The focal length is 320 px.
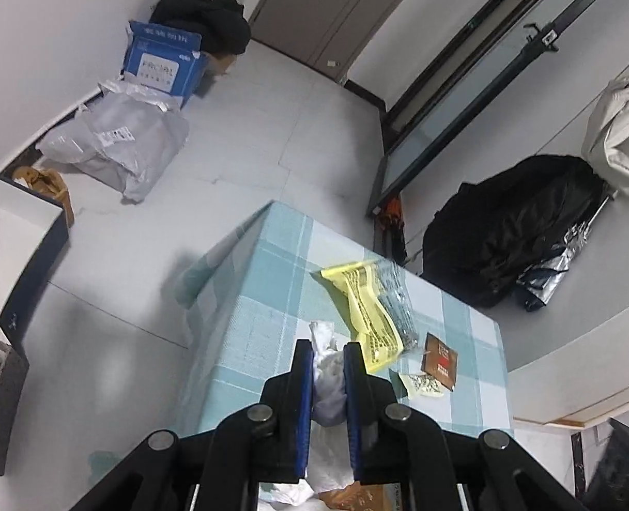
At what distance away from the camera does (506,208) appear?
1.839 feet

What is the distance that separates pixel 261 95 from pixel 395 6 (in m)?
1.25

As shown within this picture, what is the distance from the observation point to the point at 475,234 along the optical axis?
0.61m

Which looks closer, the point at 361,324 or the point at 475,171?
the point at 361,324

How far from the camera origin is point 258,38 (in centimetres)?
194.1

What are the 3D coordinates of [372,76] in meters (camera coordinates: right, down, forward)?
(0.418, -1.344, 2.091)

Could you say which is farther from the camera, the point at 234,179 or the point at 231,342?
the point at 234,179

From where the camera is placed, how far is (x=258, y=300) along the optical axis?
0.942ft

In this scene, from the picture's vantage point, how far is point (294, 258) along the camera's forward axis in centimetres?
33.9

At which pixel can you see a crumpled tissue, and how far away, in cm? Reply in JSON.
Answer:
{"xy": [329, 376], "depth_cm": 10.7}

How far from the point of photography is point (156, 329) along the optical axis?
61.1cm

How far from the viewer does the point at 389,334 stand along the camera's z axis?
313 mm

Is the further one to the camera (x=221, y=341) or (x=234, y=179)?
(x=234, y=179)

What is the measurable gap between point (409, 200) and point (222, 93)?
95.2cm

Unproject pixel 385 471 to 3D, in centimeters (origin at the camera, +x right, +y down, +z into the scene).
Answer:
(1.6, 5.0, 6.0)

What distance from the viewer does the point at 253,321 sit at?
27.2 centimetres

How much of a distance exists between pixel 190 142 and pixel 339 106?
3.842 feet

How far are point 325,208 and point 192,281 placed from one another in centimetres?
70.3
